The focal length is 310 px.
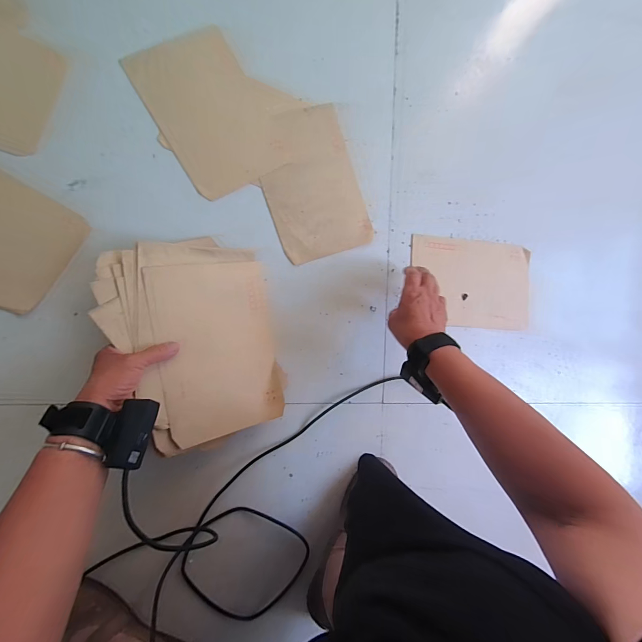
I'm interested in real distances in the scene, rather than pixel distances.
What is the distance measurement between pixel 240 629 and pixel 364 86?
2.921 feet

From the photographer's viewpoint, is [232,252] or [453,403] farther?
[232,252]

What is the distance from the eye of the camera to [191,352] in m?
0.431

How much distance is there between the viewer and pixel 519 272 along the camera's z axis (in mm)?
577

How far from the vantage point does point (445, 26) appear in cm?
58.1

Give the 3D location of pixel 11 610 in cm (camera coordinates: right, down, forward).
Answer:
(-22.3, 20.9, 22.6)

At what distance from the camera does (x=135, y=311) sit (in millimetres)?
406

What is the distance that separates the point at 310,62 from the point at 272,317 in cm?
43.2

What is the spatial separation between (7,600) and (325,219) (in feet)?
1.730

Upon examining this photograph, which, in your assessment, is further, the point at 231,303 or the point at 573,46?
the point at 573,46

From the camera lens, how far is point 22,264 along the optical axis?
1.989 feet

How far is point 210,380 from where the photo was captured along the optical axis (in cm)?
44.0

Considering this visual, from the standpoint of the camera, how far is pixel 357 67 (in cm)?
53.7

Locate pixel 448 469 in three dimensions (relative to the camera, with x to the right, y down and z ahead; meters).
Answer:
(0.211, 0.246, 0.520)

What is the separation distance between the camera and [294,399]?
0.489 metres

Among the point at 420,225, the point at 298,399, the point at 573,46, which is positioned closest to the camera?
the point at 298,399

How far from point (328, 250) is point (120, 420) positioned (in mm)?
368

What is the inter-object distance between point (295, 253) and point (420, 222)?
230 millimetres

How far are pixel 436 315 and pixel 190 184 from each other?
414 millimetres

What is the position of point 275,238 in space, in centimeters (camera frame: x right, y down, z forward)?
(-7.3, -13.3, 50.1)

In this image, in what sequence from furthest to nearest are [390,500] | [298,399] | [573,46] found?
[573,46]
[298,399]
[390,500]

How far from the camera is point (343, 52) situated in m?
0.534

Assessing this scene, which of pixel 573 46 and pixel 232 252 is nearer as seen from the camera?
pixel 232 252
